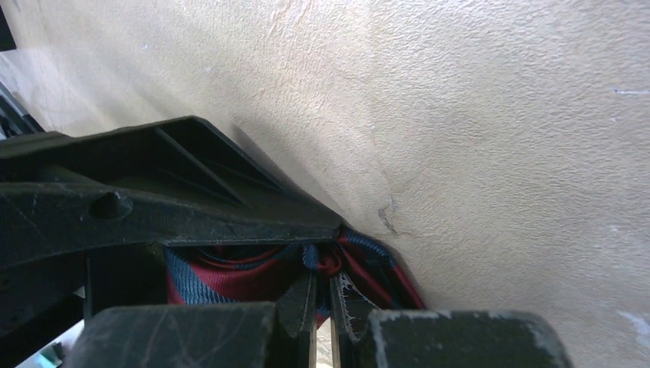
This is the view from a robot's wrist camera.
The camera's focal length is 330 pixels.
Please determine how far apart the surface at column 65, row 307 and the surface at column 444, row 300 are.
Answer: The distance is about 14.8 centimetres.
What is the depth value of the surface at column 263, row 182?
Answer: It's 14.2 centimetres away.
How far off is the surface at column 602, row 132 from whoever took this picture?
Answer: Looks like 7.3 centimetres.
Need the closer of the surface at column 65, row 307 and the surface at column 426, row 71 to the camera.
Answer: The surface at column 426, row 71, by the look of it.
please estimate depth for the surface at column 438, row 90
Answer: Roughly 9.1 centimetres.
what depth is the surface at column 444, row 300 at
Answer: The surface at column 444, row 300 sits about 12.5 centimetres away.
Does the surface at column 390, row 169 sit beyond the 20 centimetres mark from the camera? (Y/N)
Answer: N
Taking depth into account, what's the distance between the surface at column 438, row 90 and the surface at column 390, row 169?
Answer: I get 3.2 centimetres.
